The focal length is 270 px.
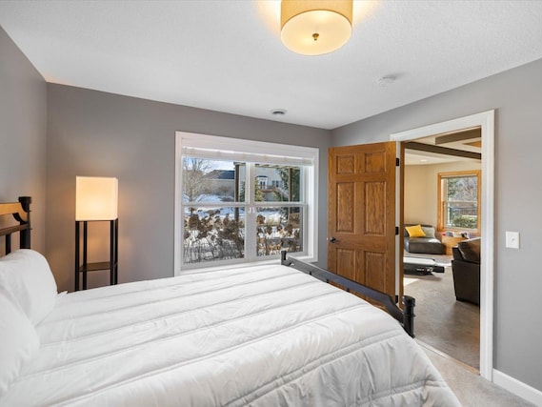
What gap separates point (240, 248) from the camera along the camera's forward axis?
354 centimetres

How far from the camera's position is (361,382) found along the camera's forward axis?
1218 millimetres

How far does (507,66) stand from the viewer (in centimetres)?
203

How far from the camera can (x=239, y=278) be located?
211 cm

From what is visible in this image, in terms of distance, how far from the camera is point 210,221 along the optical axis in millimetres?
3376

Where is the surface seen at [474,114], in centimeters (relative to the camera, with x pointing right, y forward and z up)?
(175, 228, 76)

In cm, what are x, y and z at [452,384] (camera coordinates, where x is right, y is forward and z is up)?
(144, 210, -143)

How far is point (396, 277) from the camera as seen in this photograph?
9.89 ft

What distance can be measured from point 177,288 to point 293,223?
7.58 feet

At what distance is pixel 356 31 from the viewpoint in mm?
1634

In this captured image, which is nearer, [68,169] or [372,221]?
[68,169]

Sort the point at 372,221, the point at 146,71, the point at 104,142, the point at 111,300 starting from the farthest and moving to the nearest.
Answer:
the point at 372,221 > the point at 104,142 > the point at 146,71 > the point at 111,300

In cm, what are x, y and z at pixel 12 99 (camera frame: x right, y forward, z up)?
(-175, 183, 70)

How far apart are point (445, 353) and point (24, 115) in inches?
161

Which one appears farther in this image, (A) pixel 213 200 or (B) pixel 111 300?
(A) pixel 213 200

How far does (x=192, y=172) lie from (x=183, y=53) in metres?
1.53

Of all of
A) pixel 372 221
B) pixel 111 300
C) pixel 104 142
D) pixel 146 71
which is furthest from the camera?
pixel 372 221

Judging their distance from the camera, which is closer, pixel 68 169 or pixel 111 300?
pixel 111 300

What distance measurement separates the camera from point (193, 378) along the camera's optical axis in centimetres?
98

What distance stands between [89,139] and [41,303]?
5.76 ft

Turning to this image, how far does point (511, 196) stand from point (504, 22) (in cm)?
124

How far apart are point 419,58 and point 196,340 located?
2.32 metres

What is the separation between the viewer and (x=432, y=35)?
1.67 metres
